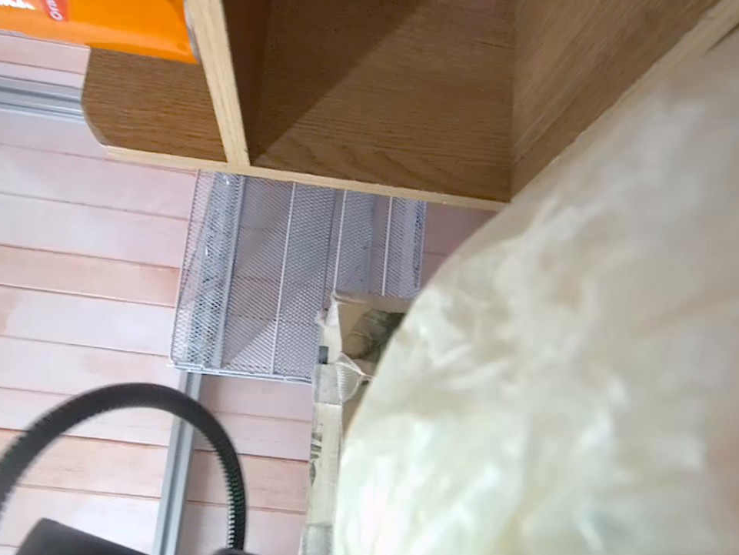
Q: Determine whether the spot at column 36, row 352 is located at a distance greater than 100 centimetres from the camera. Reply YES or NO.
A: NO.
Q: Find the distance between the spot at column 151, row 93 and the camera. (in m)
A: Approximately 0.270 metres.
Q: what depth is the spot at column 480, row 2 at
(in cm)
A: Approximately 31.0 centimetres.
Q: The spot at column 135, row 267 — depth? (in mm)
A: Approximately 759 millimetres.
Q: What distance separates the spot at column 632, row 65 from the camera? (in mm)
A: Approximately 187 millimetres.
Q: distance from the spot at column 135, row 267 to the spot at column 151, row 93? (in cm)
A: Approximately 54.9 centimetres.
